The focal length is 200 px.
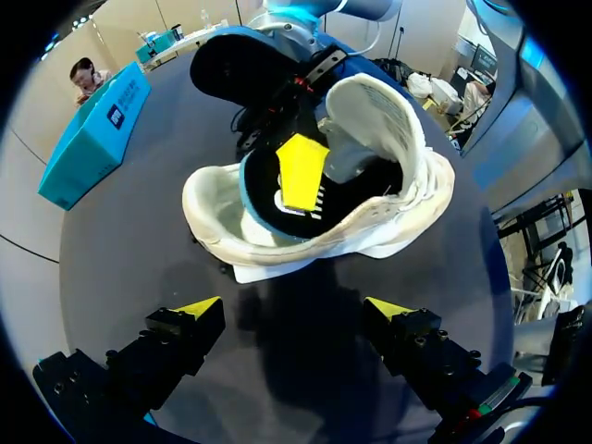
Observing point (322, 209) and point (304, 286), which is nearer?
point (322, 209)

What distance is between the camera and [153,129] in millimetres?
300

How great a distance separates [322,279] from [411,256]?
110 mm

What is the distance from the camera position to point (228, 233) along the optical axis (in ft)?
0.40

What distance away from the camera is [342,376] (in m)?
0.16

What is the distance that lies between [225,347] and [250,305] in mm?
59

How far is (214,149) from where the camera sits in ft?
0.86

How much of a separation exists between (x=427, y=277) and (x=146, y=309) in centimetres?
36.0

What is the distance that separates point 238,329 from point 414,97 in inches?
93.44

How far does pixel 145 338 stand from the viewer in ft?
0.15

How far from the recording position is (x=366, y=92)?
8.4 centimetres

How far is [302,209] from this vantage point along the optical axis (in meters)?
0.11

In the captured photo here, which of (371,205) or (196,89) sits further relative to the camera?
(196,89)

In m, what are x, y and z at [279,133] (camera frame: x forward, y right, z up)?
(0.117, -0.009, 0.060)

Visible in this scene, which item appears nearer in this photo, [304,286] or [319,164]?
[319,164]

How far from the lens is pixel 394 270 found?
7.69 inches

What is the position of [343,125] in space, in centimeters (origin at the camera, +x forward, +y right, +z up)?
(11.8, 3.4, 6.9)
